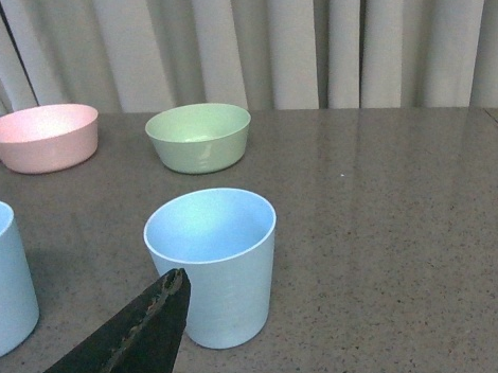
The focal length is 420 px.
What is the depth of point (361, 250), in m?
0.356
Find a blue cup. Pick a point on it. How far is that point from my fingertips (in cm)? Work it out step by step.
Where the fingertips would meet: pixel (346, 276), depth ~ 10.0 cm
Blue cup: pixel (214, 234), depth ~ 29.0 cm
Ahead = object depth - fingertip depth = 29.0 - 10.0 = 19.0 cm
Right of the fingertips ~ -7.5 cm
Down from the fingertips ~ 1.4 cm
Straight-line distance = sqrt(ahead**2 + right**2 + down**2) = sqrt(19.0**2 + (-7.5)**2 + 1.4**2) = 20.5 cm
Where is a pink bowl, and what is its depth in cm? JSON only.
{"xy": [59, 142], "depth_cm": 45.8}
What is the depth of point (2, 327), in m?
0.260
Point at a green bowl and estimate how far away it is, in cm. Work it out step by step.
Location: (208, 149)
Opposite edges: (154, 146), (247, 130)
Apparent size = sqrt((247 - 154)**2 + (146 - 130)**2) = 94 px
Physical size ~ 10.1 cm
Distance from the camera = focal length * physical size / apparent size = 420 * 10.1 / 94 = 45.1 cm
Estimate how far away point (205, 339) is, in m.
0.263
